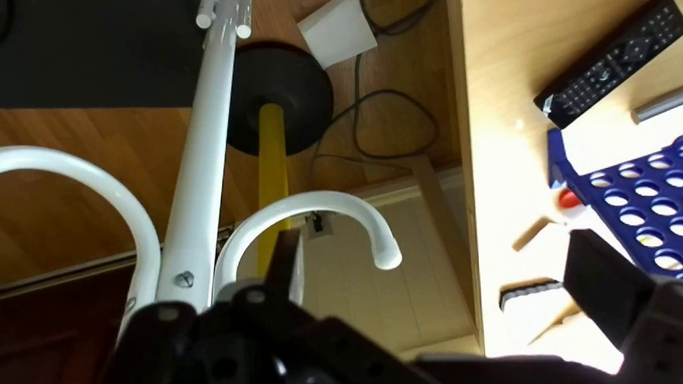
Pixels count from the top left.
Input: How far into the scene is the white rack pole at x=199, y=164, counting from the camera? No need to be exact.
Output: Roughly 441 millimeters.
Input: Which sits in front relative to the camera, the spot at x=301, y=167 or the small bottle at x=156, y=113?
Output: I can't answer that: there isn't a small bottle in the photo.
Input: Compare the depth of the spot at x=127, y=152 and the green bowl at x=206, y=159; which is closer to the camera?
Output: I don't see any green bowl in this image.
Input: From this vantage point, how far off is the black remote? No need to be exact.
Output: Roughly 541 millimeters.
